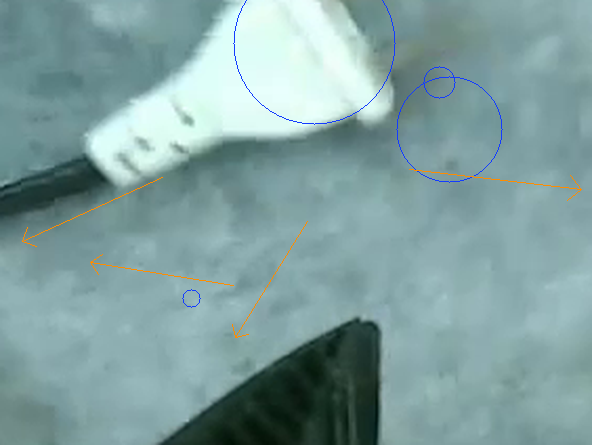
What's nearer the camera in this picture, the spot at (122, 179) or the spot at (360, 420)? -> spot at (360, 420)
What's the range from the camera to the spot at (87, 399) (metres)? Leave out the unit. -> 0.167
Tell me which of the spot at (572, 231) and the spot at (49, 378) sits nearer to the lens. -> spot at (572, 231)
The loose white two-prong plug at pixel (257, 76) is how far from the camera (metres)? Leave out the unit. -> 0.129
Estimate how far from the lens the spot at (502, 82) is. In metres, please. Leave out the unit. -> 0.131
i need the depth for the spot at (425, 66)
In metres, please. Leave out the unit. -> 0.130
